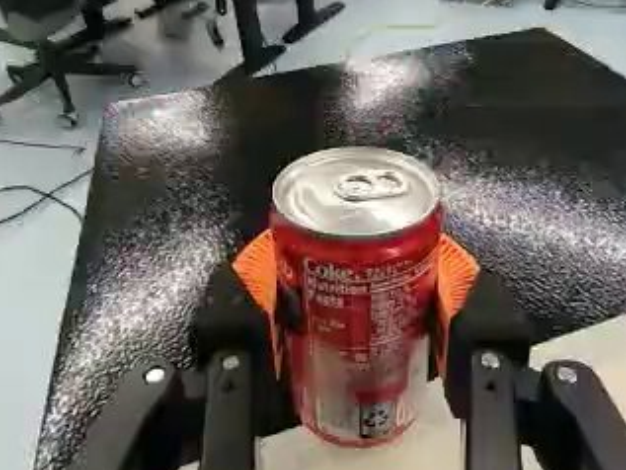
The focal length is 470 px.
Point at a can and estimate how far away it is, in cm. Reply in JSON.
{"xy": [354, 220], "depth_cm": 14.7}
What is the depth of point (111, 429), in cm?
10.8
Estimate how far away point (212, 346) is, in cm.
13.0
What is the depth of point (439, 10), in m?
2.816
